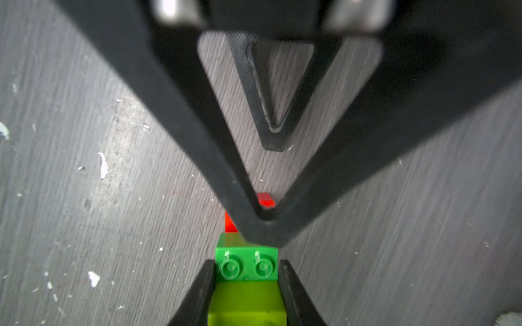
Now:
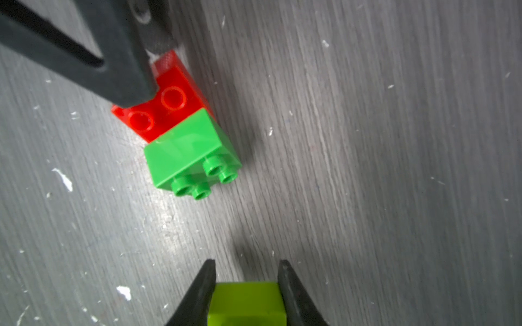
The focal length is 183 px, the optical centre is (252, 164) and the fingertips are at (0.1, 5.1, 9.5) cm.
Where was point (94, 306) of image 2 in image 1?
[57, 275]
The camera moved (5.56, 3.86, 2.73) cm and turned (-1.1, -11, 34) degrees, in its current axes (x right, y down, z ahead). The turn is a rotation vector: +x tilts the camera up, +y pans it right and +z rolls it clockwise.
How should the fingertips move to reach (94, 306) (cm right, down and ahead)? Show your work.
Same point in image 1: (57, 275)
Lens distortion: small
With the camera's turn undone = (57, 275) rotated by (1.1, 11, -34) degrees = (196, 325)
Parallax in x = 196 - 94 = 102 px
Pixels from centre = 196 - 252 = -56 px
Depth = (focal length * move right - pixels from centre * move ahead) / parallax = (183 * 5.56 - (-56) * 2.73) / 102 = (1017.48 - (-152.88)) / 102 = 1170.36 / 102 = 11.5 cm
Right of the camera ~ -10.0 cm
Down from the camera ~ 8.4 cm
From the fingertips = (right, down, depth) - fingertips = (-10.0, 8.4, 11.5) - (0.1, 5.1, 9.5) = (-10.1, 3.3, 2.0) cm
Between the fingers? no
